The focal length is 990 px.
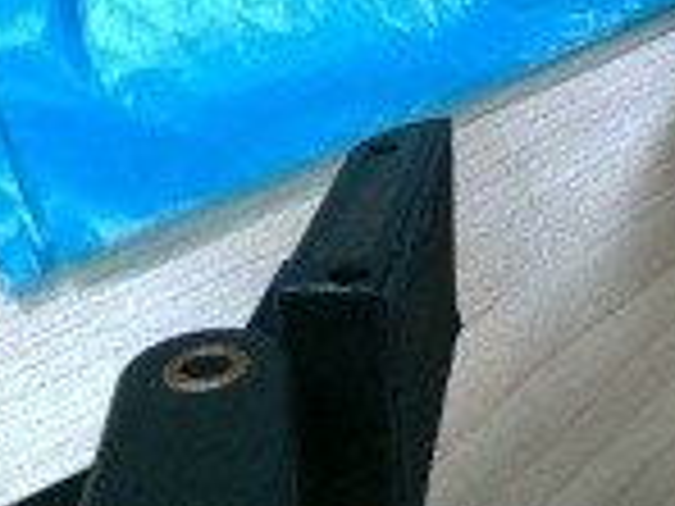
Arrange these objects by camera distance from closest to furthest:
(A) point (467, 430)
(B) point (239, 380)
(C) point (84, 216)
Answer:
1. (B) point (239, 380)
2. (A) point (467, 430)
3. (C) point (84, 216)

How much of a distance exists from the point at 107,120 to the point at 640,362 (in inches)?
4.23

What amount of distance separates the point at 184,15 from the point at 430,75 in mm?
50

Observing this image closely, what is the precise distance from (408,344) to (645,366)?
0.097m

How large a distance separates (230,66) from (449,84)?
42mm

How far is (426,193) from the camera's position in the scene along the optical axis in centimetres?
9.3

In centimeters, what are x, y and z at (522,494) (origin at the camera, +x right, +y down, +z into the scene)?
(3.0, 3.9, 16.0)

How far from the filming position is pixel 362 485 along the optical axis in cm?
8.2

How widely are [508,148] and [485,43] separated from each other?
0.024m

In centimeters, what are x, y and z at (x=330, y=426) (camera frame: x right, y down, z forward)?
(0.0, 1.3, 8.0)

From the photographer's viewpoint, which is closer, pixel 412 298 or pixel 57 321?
pixel 412 298

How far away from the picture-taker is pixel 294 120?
192 mm

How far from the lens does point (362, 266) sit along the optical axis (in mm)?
79

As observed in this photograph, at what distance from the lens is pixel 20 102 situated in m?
0.198

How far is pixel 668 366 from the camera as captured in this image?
0.166 m

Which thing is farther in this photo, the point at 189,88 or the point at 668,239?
the point at 189,88

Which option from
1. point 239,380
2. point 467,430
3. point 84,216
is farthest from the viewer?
point 84,216

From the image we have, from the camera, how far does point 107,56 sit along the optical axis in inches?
7.91

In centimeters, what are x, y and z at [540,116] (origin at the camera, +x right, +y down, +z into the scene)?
(3.9, -2.7, 18.9)

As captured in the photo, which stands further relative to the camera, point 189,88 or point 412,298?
point 189,88

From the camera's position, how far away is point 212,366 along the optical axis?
0.077 meters

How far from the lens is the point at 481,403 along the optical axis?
0.167 meters
